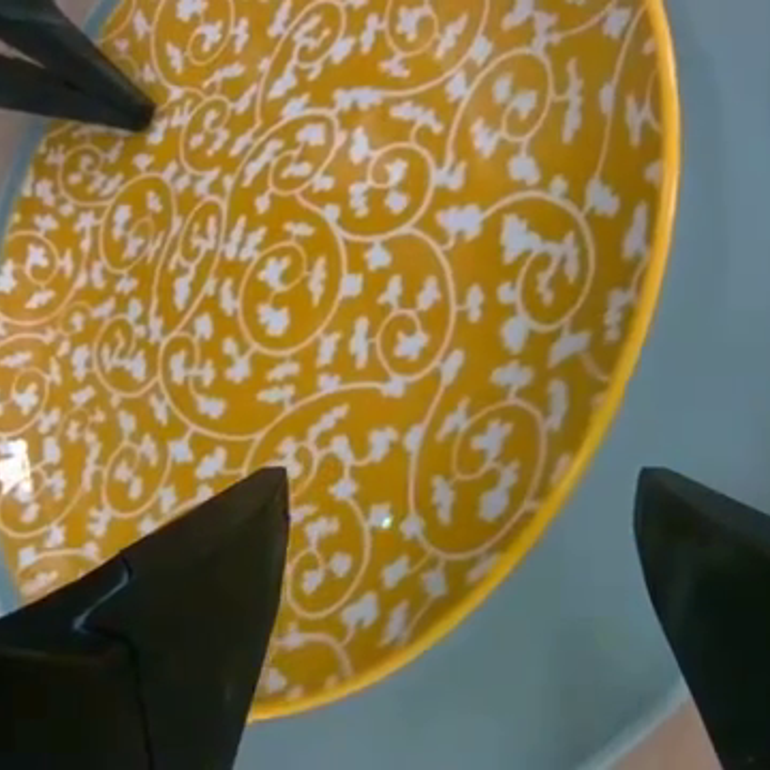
1. What is the remaining forward travel for the fingers to reach the yellow speckled plate at pixel <321, 281>?
Around 6.9 centimetres.
2. The gripper tips — how far from the teal plate at pixel <544, 685>?
Around 3.4 centimetres.
3. How far sideways must you move the gripper to be aligned with the yellow speckled plate at pixel <321, 281>?
3.4 centimetres to the left.
